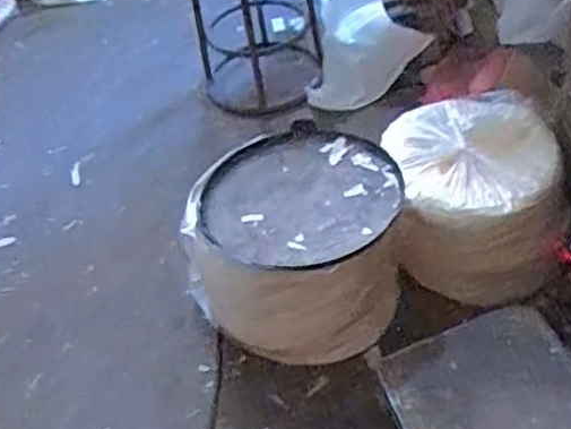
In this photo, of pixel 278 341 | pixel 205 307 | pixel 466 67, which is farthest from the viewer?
pixel 466 67

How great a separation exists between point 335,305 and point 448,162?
1.226ft

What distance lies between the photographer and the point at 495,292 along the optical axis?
1494 millimetres

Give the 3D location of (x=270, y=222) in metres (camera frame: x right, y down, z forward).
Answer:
(-0.027, 0.014, 1.410)

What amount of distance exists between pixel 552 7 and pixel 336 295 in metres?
0.736

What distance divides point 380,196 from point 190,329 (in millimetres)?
548

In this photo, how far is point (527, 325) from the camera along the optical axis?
138.1 centimetres

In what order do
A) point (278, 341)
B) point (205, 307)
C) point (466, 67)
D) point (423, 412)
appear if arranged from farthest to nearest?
point (466, 67) > point (205, 307) > point (278, 341) > point (423, 412)

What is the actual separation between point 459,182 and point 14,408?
3.507 feet

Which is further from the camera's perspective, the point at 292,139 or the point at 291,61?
the point at 291,61

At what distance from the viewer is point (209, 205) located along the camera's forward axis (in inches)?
56.93

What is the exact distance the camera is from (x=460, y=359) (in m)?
1.359

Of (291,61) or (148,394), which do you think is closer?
(148,394)

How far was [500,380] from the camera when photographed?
1.309 metres

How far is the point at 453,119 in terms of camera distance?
1.527 meters

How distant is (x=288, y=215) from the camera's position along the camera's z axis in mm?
1406

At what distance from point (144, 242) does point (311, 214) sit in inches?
24.85

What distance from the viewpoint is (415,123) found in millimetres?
1549

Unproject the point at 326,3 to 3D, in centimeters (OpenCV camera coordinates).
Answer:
(12.3, -63.6, 210.4)

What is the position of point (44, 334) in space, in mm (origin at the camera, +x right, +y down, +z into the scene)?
(-550, 271, 1731)

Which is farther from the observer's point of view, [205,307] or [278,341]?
[205,307]

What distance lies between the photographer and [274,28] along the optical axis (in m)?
2.426

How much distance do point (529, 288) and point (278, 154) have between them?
603 millimetres
